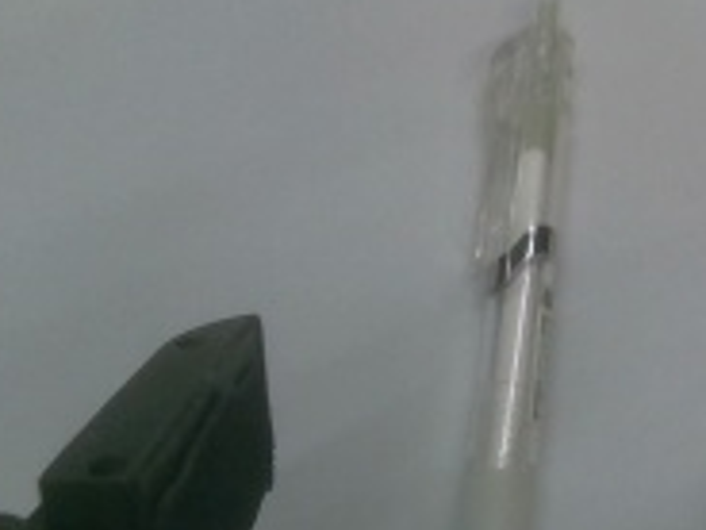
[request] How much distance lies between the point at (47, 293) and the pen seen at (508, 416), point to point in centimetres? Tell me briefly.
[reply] The distance of the point at (47, 293) from the pen seen at (508, 416) is about 8.1 centimetres.
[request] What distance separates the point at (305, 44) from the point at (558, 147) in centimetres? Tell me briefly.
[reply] The point at (305, 44) and the point at (558, 147) are 5.3 centimetres apart.
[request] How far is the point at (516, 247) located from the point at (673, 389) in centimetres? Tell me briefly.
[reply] The distance of the point at (516, 247) from the point at (673, 389) is about 3.8 centimetres.
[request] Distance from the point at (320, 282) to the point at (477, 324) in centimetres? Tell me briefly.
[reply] The distance of the point at (477, 324) from the point at (320, 282) is about 2.9 centimetres.
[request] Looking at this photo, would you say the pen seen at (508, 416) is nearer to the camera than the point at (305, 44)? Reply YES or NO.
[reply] YES
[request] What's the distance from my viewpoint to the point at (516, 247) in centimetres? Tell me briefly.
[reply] The estimated depth of the point at (516, 247) from the camera is 15.0 centimetres.
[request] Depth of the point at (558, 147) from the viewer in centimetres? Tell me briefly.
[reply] The camera is separated from the point at (558, 147) by 15.9 centimetres.
